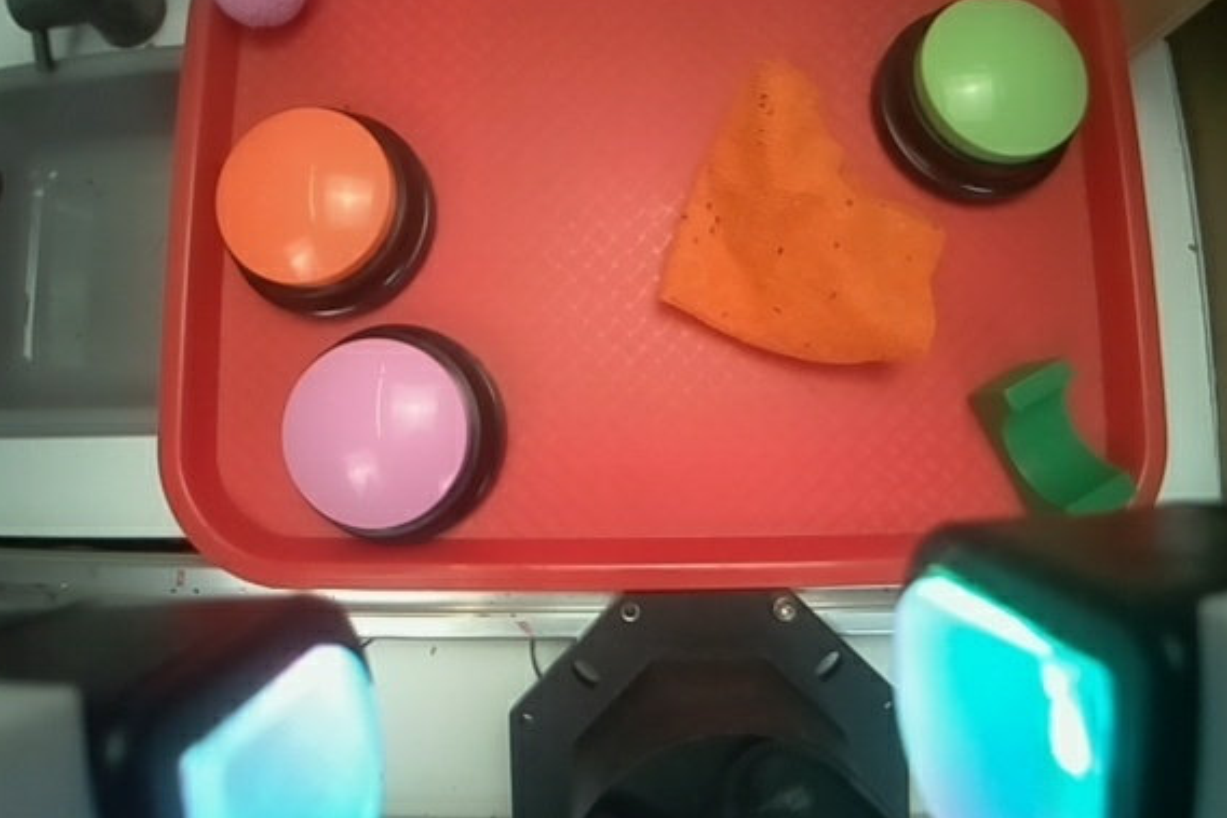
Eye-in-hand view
In the wrist camera image, does the orange button at x=307, y=182 need to be moved right or left to be at the red tray at x=558, y=42?
right
If someone slid the red tray at x=558, y=42 over to the orange button at x=307, y=182, would it travel up or down in the frame?
down
Up or down in the image: which way must the orange button at x=307, y=182 move to reach the pink button at x=381, y=424?
down
Hey, can you tell me if the pink button at x=381, y=424 is narrower than 4 centimetres?
no
